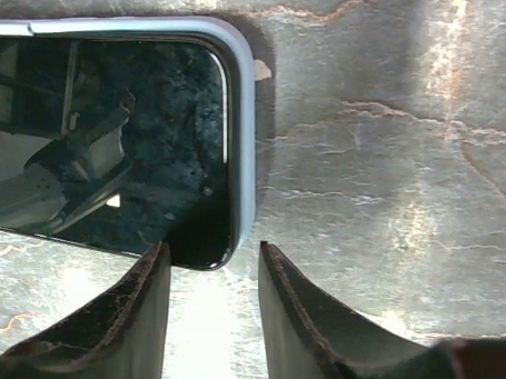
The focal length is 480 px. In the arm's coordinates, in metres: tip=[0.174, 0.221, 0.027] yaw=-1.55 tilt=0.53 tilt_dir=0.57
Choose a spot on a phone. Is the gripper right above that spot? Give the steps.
Phone: pixel (60, 130)
Going straight down, the gripper lands at: (220, 243)
Gap right in the picture ≈ -0.053 m
Gap up in the picture ≈ 0.034 m
Picture right, in the arm's axes = (cos(yaw), sin(yaw)) = (cos(-1.55), sin(-1.55)) = (0.021, -1.000)
Picture up, in the arm's axes = (-sin(yaw), cos(yaw)) = (1.000, 0.021)
Move = gap right * picture right + gap up * picture up = -0.053 * (0.021, -1.000) + 0.034 * (1.000, 0.021) = (0.033, 0.054) m
Target = tip + move = (0.174, 0.221) + (0.033, 0.054) = (0.207, 0.275) m
Distance to move = sqrt(0.033^2 + 0.054^2) = 0.063 m
Lined up (within 0.02 m)? 0.063 >= 0.02, so no
